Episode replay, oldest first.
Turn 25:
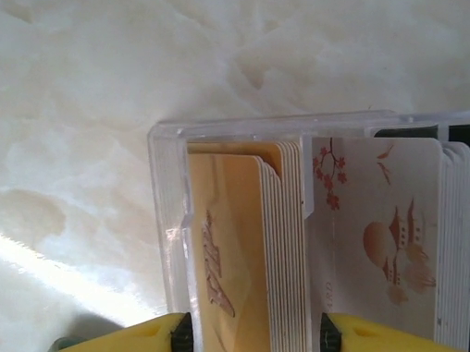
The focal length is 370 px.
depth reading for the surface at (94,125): 0.143 metres
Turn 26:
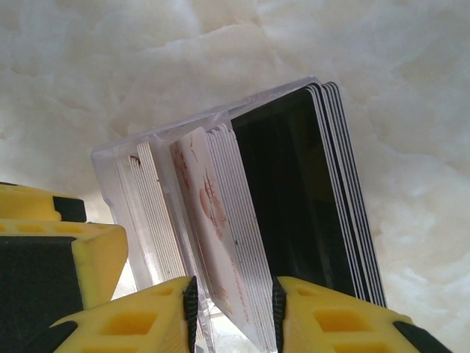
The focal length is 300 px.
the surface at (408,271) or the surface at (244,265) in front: the surface at (244,265)
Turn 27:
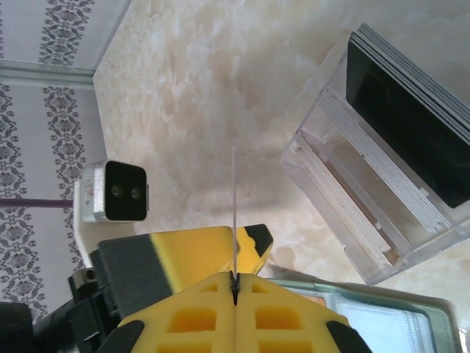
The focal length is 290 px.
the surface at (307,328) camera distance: 0.060 metres
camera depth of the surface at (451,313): 0.181 metres
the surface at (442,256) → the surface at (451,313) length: 0.036 metres
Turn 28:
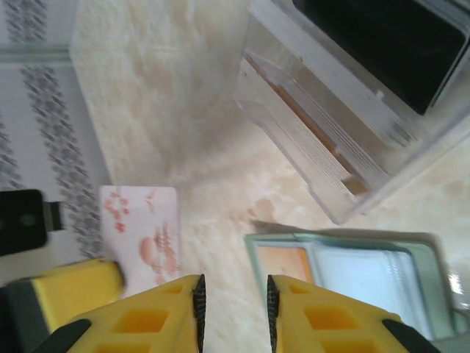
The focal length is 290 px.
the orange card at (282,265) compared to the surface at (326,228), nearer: the surface at (326,228)
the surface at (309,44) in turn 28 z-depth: 0.108 metres
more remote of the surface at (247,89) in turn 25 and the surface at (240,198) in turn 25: the surface at (247,89) in turn 25
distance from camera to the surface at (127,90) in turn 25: 0.141 metres
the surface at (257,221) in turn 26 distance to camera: 0.105 metres
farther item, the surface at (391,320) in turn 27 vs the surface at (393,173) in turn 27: the surface at (391,320) in turn 27
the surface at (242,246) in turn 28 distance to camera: 0.311 metres
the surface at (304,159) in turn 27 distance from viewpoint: 0.184 metres
